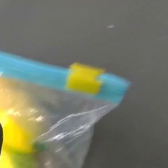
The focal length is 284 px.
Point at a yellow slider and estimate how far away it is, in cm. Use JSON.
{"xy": [84, 78], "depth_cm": 10.0}
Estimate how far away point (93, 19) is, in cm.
36.6
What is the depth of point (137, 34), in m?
0.332
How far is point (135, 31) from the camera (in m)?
0.335
